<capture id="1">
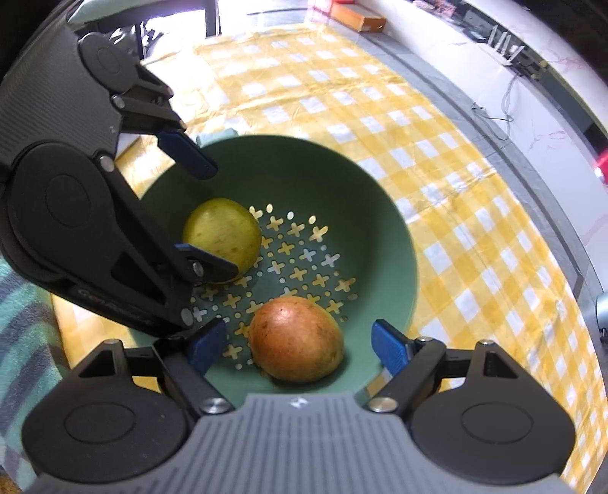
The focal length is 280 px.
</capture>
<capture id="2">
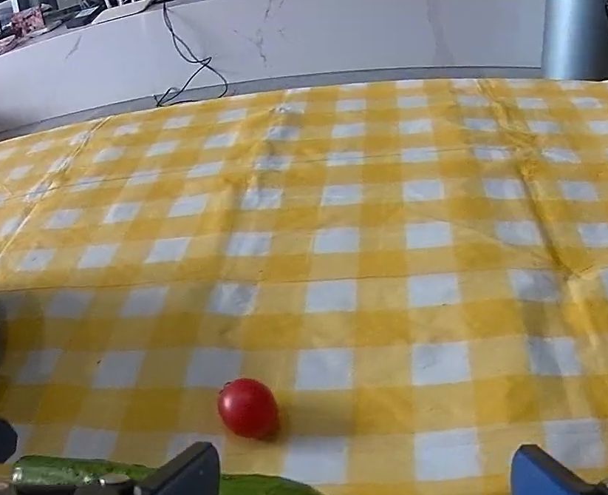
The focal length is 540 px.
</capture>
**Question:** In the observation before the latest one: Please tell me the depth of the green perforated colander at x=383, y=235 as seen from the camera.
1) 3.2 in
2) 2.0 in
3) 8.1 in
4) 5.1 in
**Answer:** 3

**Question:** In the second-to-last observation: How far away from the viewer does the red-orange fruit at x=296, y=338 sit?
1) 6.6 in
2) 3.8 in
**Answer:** 1

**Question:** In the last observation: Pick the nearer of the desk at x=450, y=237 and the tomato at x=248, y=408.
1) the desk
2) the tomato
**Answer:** 2

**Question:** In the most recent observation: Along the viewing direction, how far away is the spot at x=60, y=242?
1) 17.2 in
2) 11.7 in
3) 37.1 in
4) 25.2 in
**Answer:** 1

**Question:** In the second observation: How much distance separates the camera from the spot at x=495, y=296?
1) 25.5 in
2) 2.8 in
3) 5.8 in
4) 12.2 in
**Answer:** 4

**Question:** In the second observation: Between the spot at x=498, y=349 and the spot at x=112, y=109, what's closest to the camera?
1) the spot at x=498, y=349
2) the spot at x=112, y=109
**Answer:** 1

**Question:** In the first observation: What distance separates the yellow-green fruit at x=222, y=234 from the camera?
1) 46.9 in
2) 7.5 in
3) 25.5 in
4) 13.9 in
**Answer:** 2

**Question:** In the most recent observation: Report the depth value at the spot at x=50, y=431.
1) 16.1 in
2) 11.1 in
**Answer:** 2

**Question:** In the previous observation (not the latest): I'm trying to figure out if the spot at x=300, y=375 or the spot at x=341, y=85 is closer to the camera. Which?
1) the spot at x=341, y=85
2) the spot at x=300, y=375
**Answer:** 2

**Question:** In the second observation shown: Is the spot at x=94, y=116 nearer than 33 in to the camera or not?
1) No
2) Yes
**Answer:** 1

